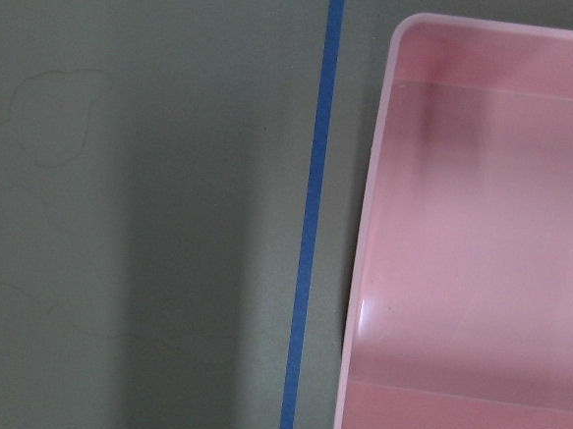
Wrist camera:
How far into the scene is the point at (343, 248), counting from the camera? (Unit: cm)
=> Its depth is about 32.6 cm.
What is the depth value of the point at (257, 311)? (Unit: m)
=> The camera is 0.336 m from the point at (257, 311).
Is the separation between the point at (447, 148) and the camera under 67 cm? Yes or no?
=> Yes
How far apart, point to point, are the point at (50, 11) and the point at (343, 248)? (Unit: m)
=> 0.268 m
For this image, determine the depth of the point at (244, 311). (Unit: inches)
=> Somewhere near 13.3 in.
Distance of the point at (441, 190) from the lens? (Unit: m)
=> 0.313 m from the camera.
